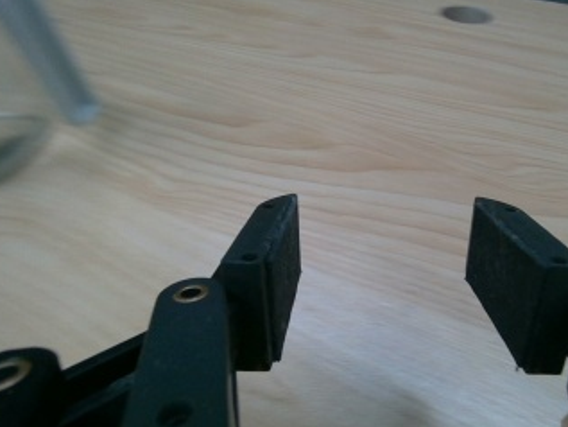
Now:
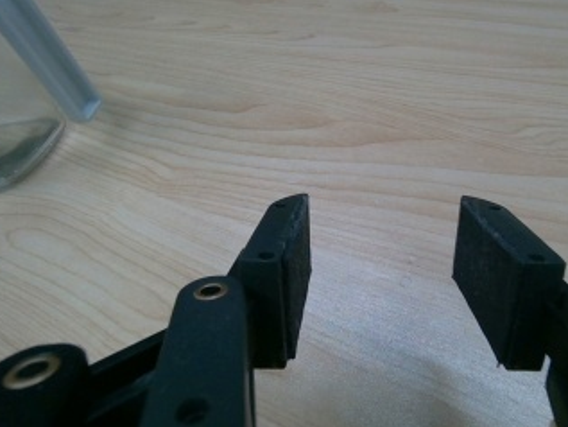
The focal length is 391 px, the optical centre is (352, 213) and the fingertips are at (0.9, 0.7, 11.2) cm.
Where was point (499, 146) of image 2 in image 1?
[492, 182]
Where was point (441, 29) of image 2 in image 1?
[436, 61]
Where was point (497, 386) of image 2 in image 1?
[498, 419]
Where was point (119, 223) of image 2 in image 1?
[114, 234]
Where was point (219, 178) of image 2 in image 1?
[219, 194]
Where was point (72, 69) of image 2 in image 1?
[69, 66]
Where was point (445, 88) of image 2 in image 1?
[441, 121]
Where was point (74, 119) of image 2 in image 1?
[68, 121]
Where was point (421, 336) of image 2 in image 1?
[424, 366]
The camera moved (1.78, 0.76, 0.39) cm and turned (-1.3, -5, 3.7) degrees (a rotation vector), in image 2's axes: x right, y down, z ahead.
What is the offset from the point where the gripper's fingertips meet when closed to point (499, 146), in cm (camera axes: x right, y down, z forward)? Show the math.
Same point in image 1: (492, 182)
Lens distortion: small
Without the rotation = (492, 182) rotated by (1.3, 5, -3.7) degrees = (529, 161)
Shift in x = 529 - 499 = 30 px
Pixels from centre = 529 - 352 = 177 px
Depth = (focal length * move right - pixels from centre * move ahead) / shift = (391 * 1.78 - 177 * 0.39) / 30 = (695.98 - 69.03) / 30 = 626.95 / 30 = 20.9 cm
Right of the camera = (x - centre x) * depth / focal length = (499 - 352) * 20.9 / 391 = 7.9 cm
Down from the camera = (y - centre y) * depth / focal length = (146 - 213) * 20.9 / 391 = -3.6 cm
From the fingertips = (right, down, depth) - fingertips = (7.9, -3.6, 20.9) - (0.9, 0.7, 11.2) = (7.0, -4.3, 9.7) cm
Would the fingertips close on that exact spot? no
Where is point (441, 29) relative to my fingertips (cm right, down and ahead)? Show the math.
Same point in image 1: (436, 61)
Lens distortion: small
Without the rotation = (436, 61) rotated by (1.3, 5, -3.7) degrees = (463, 41)
Shift in x = 463 - 441 = 22 px
Pixels from centre = 463 - 352 = 111 px
Depth = (focal length * move right - pixels from centre * move ahead) / shift = (391 * 1.78 - 111 * 0.39) / 22 = (695.98 - 43.29) / 22 = 652.69 / 22 = 29.7 cm
Right of the camera = (x - centre x) * depth / focal length = (441 - 352) * 29.7 / 391 = 6.8 cm
Down from the camera = (y - centre y) * depth / focal length = (29 - 213) * 29.7 / 391 = -14.0 cm
From the fingertips = (right, down, depth) - fingertips = (6.8, -14.0, 29.7) - (0.9, 0.7, 11.2) = (5.9, -14.7, 18.5) cm
Would the fingertips close on that exact spot? no
